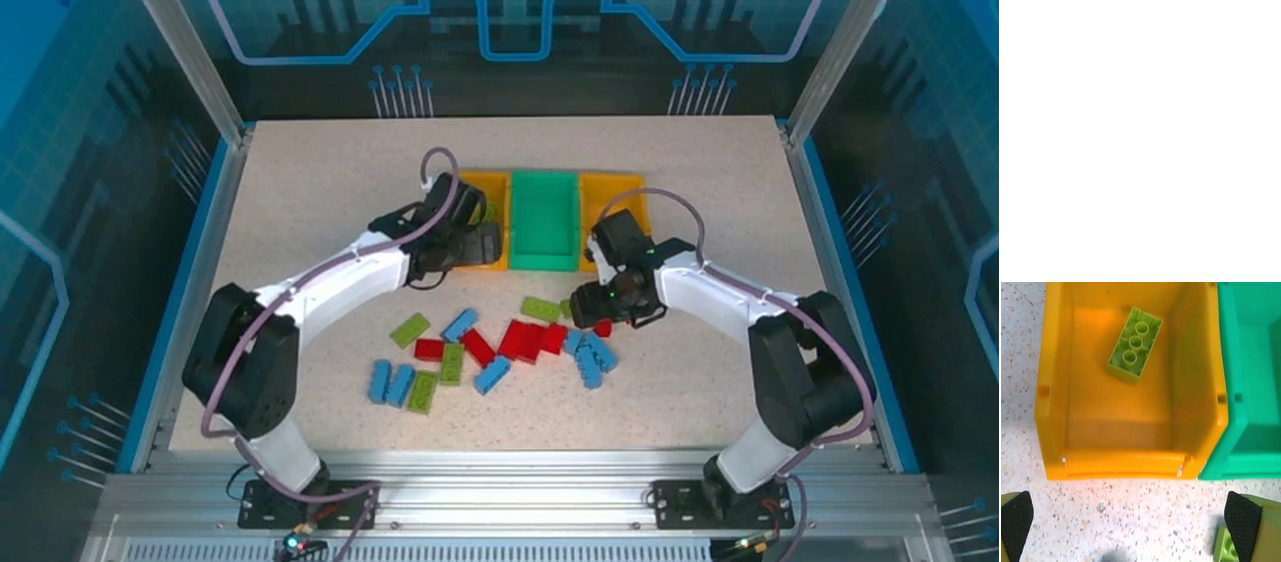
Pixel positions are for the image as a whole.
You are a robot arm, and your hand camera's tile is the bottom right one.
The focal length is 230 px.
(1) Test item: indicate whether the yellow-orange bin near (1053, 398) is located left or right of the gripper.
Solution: Left, judging by the image.
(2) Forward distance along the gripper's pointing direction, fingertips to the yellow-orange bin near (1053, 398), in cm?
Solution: Still 6.1 cm.
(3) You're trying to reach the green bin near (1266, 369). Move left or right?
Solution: Looks like right.
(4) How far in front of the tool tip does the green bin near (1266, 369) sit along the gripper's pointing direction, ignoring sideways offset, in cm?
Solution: 18.3 cm from the fingertips.
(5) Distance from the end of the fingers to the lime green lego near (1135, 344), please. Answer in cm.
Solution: 16.2 cm in a straight line.
